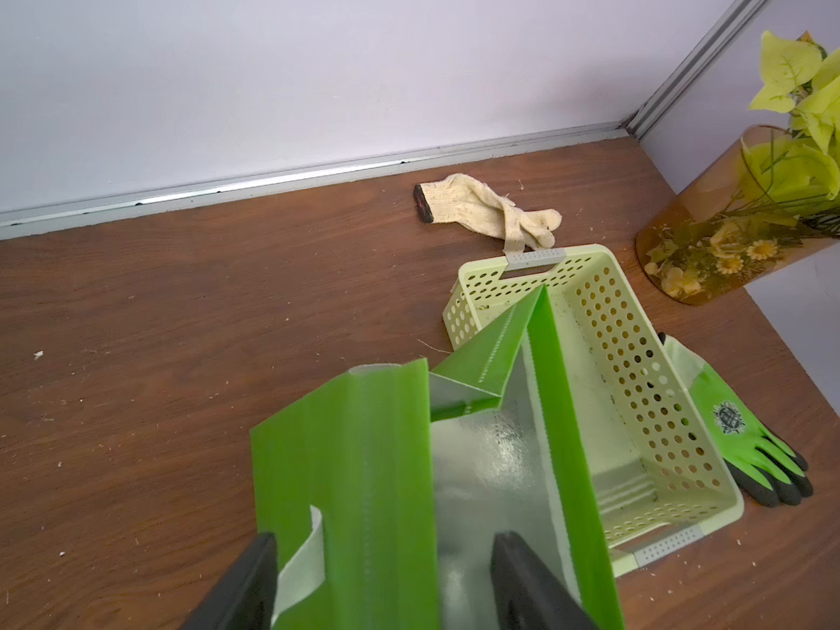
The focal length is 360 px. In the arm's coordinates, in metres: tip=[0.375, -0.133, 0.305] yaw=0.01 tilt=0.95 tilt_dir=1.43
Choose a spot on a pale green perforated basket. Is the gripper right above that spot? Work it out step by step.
Pale green perforated basket: at (648, 373)
Where the gripper would land: (321, 530)
Offset right in the picture ≈ 0.361 m
Offset up in the picture ≈ 0.148 m
Picture right, in the arm's axes = (cos(yaw), sin(yaw)) = (cos(0.01), sin(0.01)) = (1.000, 0.010)
Picture up, in the arm's axes = (-sin(yaw), cos(yaw)) = (-0.010, 1.000)
Move = offset right × picture right + offset up × picture up = 0.361 × (1.000, 0.010) + 0.148 × (-0.010, 1.000) = (0.360, 0.152) m
Target = tip + move = (0.375, -0.133) + (0.360, 0.152) = (0.735, 0.019) m
Distance to move = √(0.360² + 0.152²) = 0.391 m
Lined up (within 0.02 m)? 0.391 ≥ 0.02, so no
